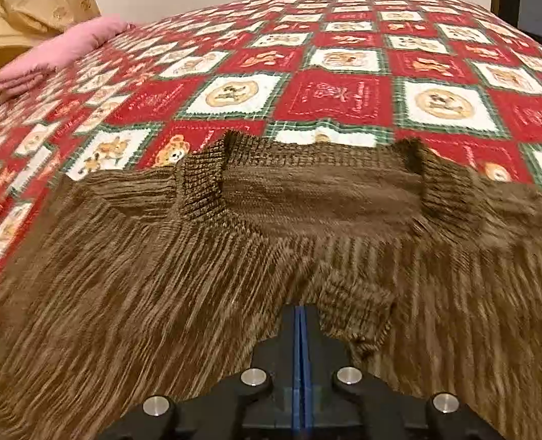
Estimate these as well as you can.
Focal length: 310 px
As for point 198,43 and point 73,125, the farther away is point 198,43.
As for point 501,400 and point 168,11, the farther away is point 168,11.
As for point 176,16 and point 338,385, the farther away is point 176,16.
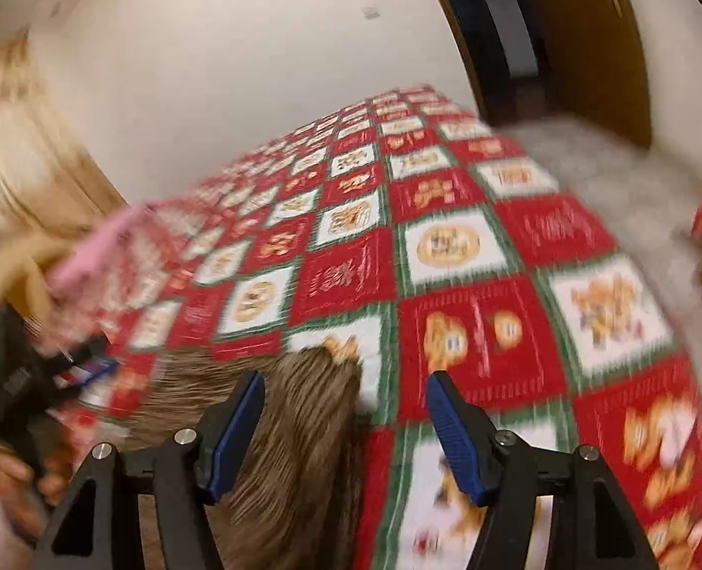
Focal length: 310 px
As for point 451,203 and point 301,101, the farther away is point 301,101.
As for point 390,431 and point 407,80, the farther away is point 407,80.
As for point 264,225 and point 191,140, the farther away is point 191,140.
